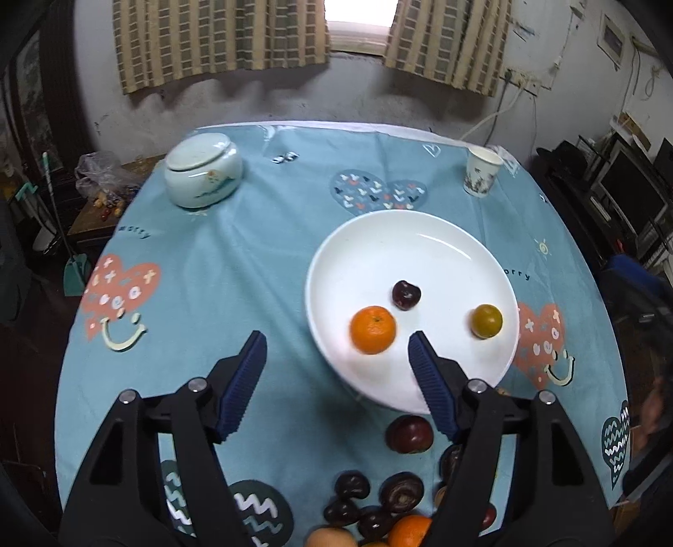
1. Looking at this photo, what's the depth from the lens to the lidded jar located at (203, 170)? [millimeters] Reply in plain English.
Measured from the camera, the lidded jar located at (203, 170) is 317 mm away.
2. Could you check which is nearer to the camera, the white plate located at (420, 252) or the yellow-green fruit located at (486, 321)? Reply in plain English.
Of the two, the white plate located at (420, 252) and the yellow-green fruit located at (486, 321), the one nearest the camera is the yellow-green fruit.
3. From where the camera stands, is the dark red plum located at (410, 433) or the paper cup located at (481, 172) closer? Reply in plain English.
Between the dark red plum located at (410, 433) and the paper cup located at (481, 172), the one that comes first in depth is the dark red plum.
